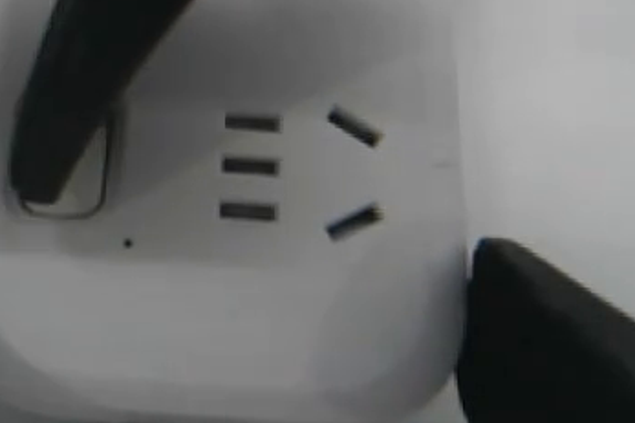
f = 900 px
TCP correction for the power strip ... Right by 0.2 in, up by 0.7 in.
